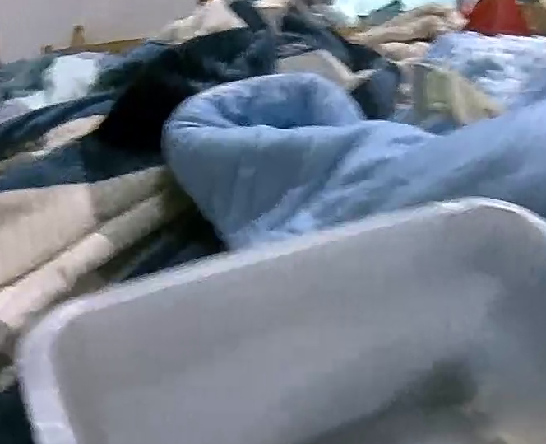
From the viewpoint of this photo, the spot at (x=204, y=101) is 572 mm away.
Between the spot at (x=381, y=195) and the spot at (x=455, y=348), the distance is 115 mm.
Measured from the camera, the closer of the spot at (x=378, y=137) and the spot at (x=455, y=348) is the spot at (x=455, y=348).
